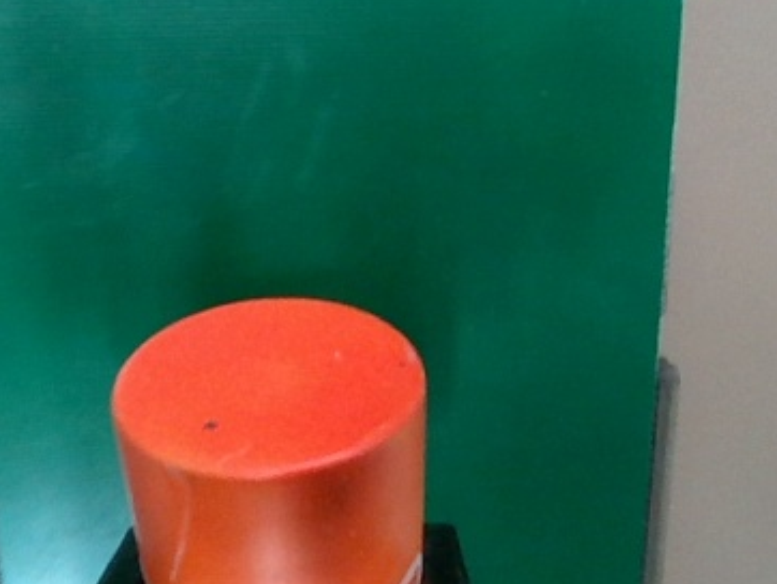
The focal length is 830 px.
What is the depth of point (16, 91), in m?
0.157
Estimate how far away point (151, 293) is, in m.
0.170
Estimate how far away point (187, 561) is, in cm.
11.6
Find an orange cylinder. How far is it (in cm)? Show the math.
Pixel: (269, 415)
Endpoints: (136, 529), (421, 529)
Size in the image = 421 - 136 = 285 px
Actual size ≈ 4.3 cm
Distance from the camera = focal length * actual size / size in the image = 830 * 4.3 / 285 = 12.5 cm
